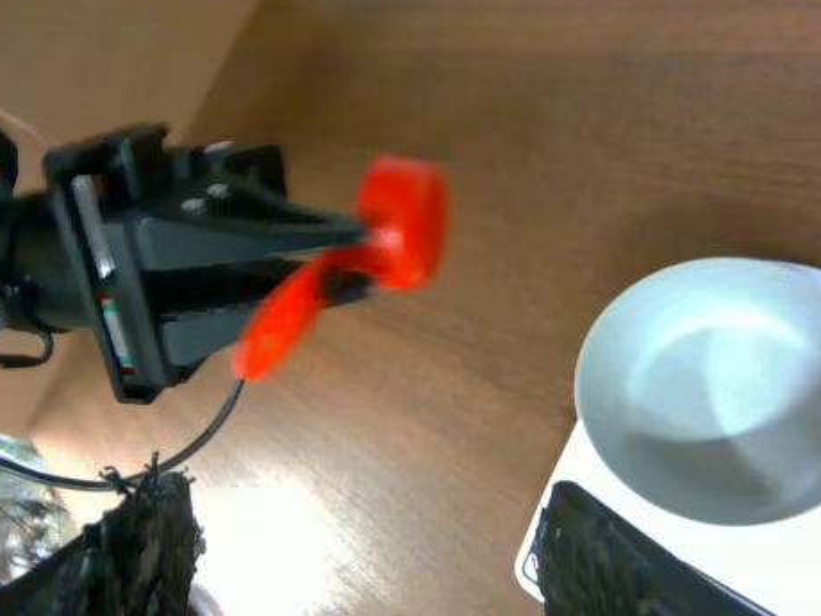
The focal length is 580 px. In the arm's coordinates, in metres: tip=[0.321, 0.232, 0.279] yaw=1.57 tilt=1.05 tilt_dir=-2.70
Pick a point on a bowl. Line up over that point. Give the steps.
Bowl: at (732, 381)
Going straight down, the gripper lands at: (707, 562)
Error right in the picture ≈ 0.037 m
Error up in the picture ≈ 0.080 m
Picture right, in the arm's axes = (cos(yaw), sin(yaw)) = (cos(1.57), sin(1.57)) = (0.001, 1.000)
Picture up, in the arm's axes = (-sin(yaw), cos(yaw)) = (-1.000, 0.001)
Move = error right × picture right + error up × picture up = 0.037 × (0.001, 1.000) + 0.080 × (-1.000, 0.001) = (-0.080, 0.037) m
Goal = tip + move = (0.321, 0.232) + (-0.080, 0.037) = (0.241, 0.269) m
Distance to move = √((-0.080)² + 0.037²) = 0.088 m
Lined up already (within 0.02 m)? 0.088 ≥ 0.02, so no
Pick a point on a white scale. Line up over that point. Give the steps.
White scale: at (816, 563)
Going straight down, the gripper lands at: (707, 562)
Error right in the picture ≈ 0.048 m
Error up in the picture ≈ -0.002 m
Picture right, in the arm's axes = (cos(yaw), sin(yaw)) = (cos(1.57), sin(1.57)) = (0.001, 1.000)
Picture up, in the arm's axes = (-sin(yaw), cos(yaw)) = (-1.000, 0.001)
Move = error right × picture right + error up × picture up = 0.048 × (0.001, 1.000) + (-0.002) × (-1.000, 0.001) = (0.002, 0.048) m
Goal = tip + move = (0.321, 0.232) + (0.002, 0.048) = (0.323, 0.280) m
Distance to move = √(0.002² + 0.048²) = 0.048 m
Lined up already (within 0.02 m)? 0.048 ≥ 0.02, so no
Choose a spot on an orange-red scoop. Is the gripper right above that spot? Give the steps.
Orange-red scoop: at (397, 258)
Going straight down, the gripper lands at: (707, 562)
Error right in the picture ≈ -0.052 m
Error up in the picture ≈ 0.106 m
Picture right, in the arm's axes = (cos(yaw), sin(yaw)) = (cos(1.57), sin(1.57)) = (0.001, 1.000)
Picture up, in the arm's axes = (-sin(yaw), cos(yaw)) = (-1.000, 0.001)
Move = error right × picture right + error up × picture up = -0.052 × (0.001, 1.000) + 0.106 × (-1.000, 0.001) = (-0.106, -0.052) m
Goal = tip + move = (0.321, 0.232) + (-0.106, -0.052) = (0.215, 0.180) m
Distance to move = √((-0.106)² + (-0.052)²) = 0.118 m
Lined up (within 0.02 m)? 0.118 ≥ 0.02, so no
